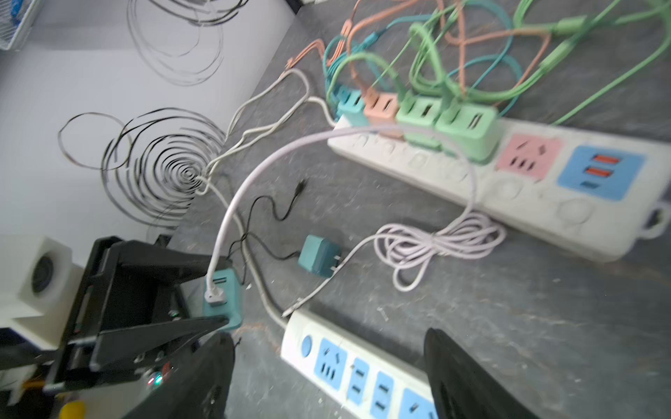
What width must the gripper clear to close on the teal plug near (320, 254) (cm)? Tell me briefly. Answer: The teal plug near (320, 254) is approximately 4.9 cm in width.
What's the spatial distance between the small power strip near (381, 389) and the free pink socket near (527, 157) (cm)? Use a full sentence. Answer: From the small power strip near (381, 389) to the free pink socket near (527, 157) it is 22.0 cm.
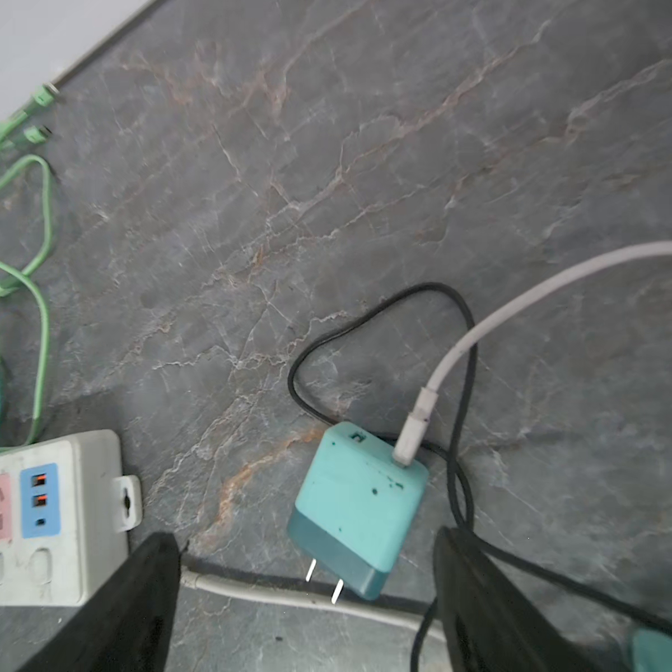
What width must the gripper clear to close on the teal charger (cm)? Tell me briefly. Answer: The teal charger is approximately 4.0 cm in width.
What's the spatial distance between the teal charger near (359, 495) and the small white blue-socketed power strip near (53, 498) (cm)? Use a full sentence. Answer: From the teal charger near (359, 495) to the small white blue-socketed power strip near (53, 498) it is 16.9 cm.
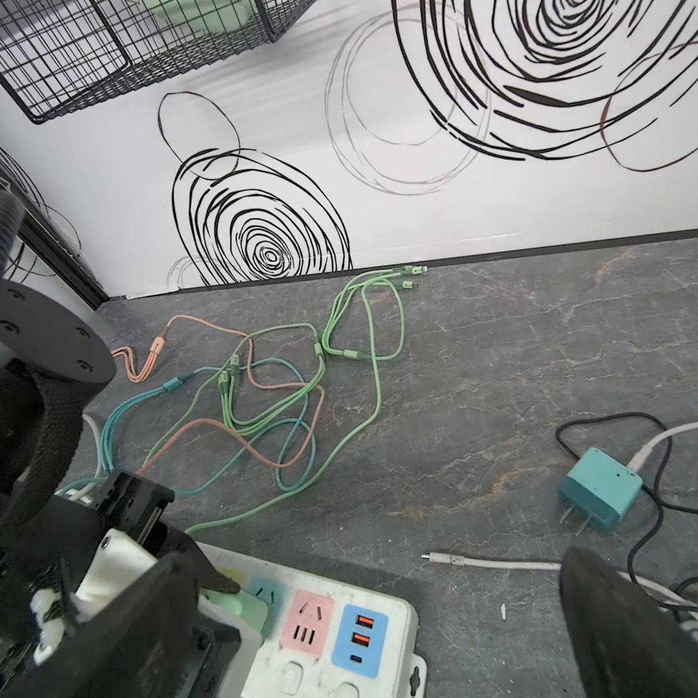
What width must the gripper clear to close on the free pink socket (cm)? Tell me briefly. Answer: The free pink socket is approximately 3.2 cm in width.
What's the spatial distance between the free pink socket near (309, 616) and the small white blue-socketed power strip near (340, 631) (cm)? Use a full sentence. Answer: From the free pink socket near (309, 616) to the small white blue-socketed power strip near (340, 631) it is 2.7 cm.
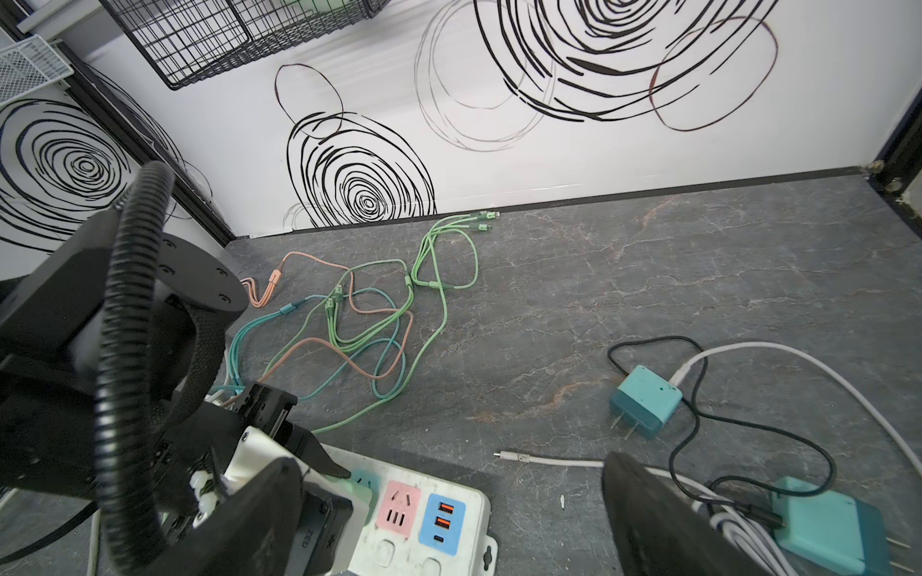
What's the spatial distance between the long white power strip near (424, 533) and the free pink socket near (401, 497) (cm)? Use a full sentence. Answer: From the long white power strip near (424, 533) to the free pink socket near (401, 497) it is 3.4 cm.
